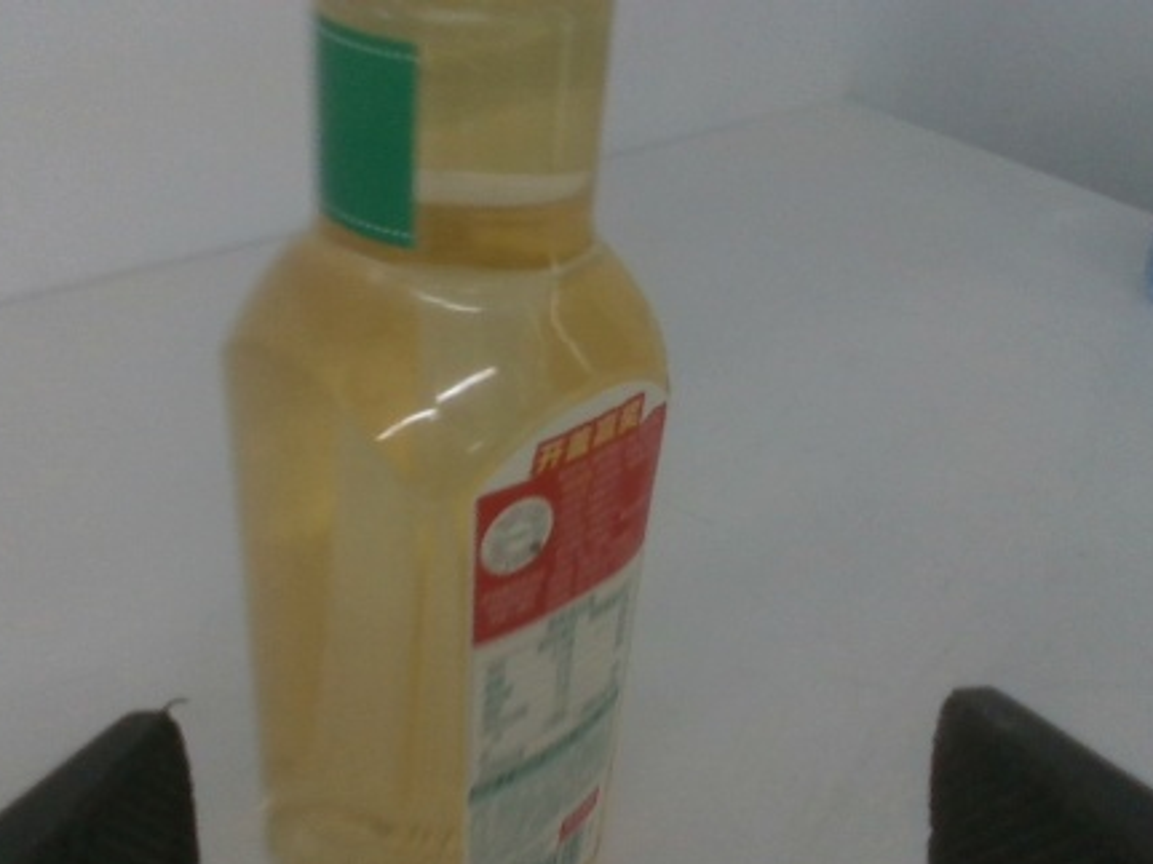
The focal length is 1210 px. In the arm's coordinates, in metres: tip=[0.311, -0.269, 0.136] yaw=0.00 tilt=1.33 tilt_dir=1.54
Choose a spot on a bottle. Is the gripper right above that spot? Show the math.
Bottle: at (440, 509)
Spot straight below the gripper: below the picture
Error right in the picture ≈ -0.014 m
Error up in the picture ≈ 0.051 m
Picture right, in the arm's axes = (cos(yaw), sin(yaw)) = (cos(0.00), sin(0.00)) = (1.000, 0.000)
Picture up, in the arm's axes = (-sin(yaw), cos(yaw)) = (0.000, 1.000)
Move = error right * picture right + error up * picture up = -0.014 * (1.000, 0.000) + 0.051 * (0.000, 1.000) = (-0.014, 0.051) m
Target = tip + move = (0.311, -0.269) + (-0.014, 0.051) = (0.297, -0.218) m
Length of the move = sqrt((-0.014)^2 + 0.051^2) = 0.053 m
Lined up (within 0.02 m)? 0.053 >= 0.02, so no
